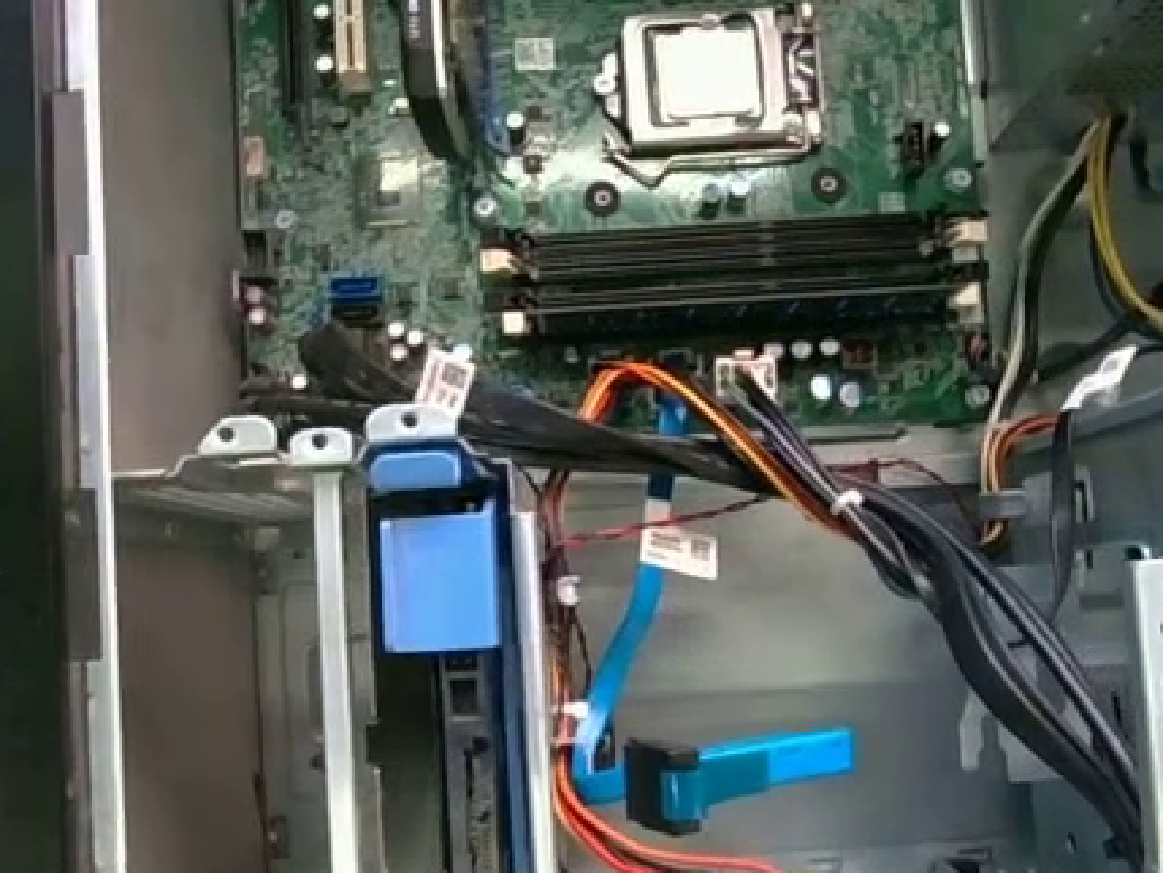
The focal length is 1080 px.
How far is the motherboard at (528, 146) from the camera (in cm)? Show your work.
True span ~ 24.2 cm
Edge pixels: (242, 146), (974, 146)
Span in the image = 974 - 242 = 732 px
Distance = focal length * true span / span in the image = 1080 * 24.2 / 732 = 35.7 cm
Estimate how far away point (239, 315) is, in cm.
34.7
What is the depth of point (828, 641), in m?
0.36
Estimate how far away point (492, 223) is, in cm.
35.2
